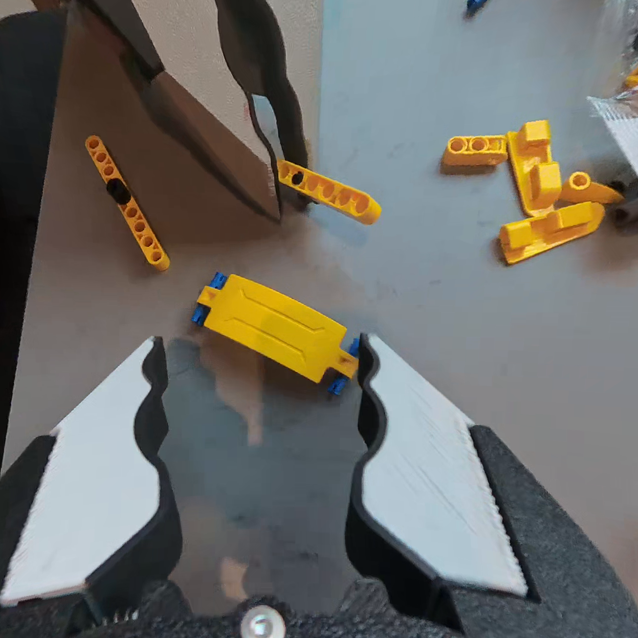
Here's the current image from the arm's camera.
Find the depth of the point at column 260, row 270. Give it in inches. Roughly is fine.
Roughly 7 in from the viewpoint.
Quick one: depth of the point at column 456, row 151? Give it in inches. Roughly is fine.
It's 7 in away.
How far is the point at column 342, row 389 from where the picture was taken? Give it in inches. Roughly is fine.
About 6 in.
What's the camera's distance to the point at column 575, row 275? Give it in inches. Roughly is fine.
It's 7 in away.
